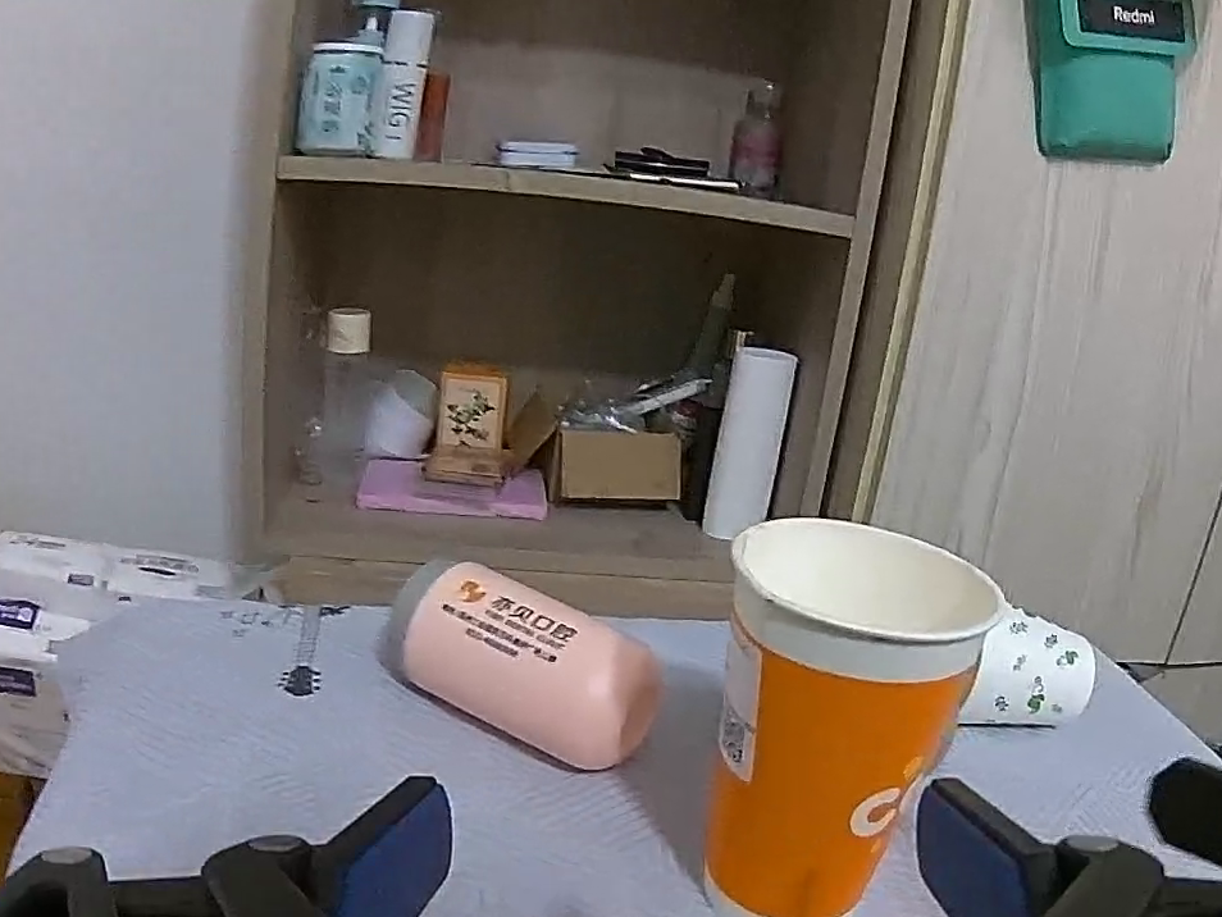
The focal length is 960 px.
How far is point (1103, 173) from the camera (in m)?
0.677
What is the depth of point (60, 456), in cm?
101.6
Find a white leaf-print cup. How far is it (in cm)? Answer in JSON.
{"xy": [1035, 678], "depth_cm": 45.9}
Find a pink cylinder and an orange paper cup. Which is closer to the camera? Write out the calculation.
Pink cylinder: at (529, 665), depth ~ 38.2 cm
Orange paper cup: at (837, 735), depth ~ 27.7 cm
Compare the depths: 27.7 < 38.2
Closer: orange paper cup
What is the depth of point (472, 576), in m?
0.412
